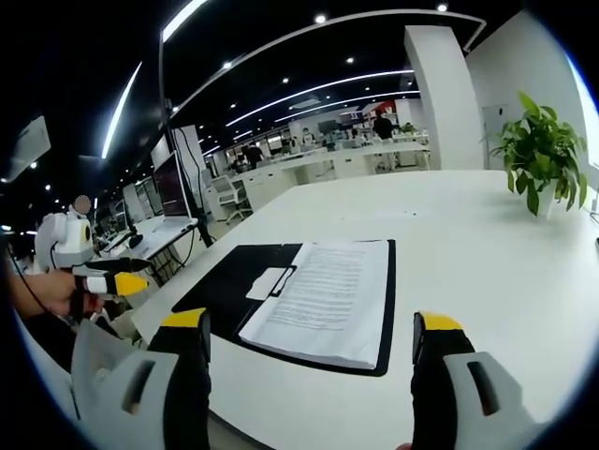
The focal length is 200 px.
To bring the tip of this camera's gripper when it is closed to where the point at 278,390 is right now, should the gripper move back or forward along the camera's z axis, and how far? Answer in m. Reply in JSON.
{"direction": "forward", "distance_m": 0.064}

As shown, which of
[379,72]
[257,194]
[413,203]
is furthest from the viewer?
[379,72]

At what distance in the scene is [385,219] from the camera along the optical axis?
538mm

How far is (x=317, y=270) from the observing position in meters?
0.396

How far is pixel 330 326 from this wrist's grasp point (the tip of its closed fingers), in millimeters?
158

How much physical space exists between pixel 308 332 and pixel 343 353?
0.067 m

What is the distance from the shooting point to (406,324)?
0.233 metres

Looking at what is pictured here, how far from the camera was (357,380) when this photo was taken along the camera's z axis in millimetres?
182

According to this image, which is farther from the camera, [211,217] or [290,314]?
[211,217]

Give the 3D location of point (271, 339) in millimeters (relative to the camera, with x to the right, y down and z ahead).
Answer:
(-53, 165, 260)

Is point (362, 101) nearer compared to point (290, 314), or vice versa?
point (290, 314)

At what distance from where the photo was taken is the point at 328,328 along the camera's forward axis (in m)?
0.258

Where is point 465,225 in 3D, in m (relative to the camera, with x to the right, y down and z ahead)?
(0.409, -0.010, 0.392)

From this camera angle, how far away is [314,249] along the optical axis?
0.472 metres

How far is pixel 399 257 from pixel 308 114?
6405mm

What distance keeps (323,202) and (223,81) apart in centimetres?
387.0

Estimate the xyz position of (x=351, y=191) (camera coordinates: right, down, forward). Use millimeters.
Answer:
(200, -171, 874)

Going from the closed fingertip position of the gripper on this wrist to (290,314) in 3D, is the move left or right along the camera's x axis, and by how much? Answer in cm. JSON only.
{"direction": "left", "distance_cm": 3.1}

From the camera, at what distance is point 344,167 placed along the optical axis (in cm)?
237.6

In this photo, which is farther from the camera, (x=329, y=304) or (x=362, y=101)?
(x=362, y=101)

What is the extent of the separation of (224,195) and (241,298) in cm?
320.6

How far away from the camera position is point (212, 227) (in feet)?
11.212

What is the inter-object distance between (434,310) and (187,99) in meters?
4.318

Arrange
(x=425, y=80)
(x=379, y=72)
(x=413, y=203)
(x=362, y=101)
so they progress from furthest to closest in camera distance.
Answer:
(x=362, y=101), (x=379, y=72), (x=425, y=80), (x=413, y=203)

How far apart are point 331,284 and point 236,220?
3245 mm

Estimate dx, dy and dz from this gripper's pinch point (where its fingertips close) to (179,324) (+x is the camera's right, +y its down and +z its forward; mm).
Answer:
(-66, -15, -52)

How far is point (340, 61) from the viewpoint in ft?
10.584
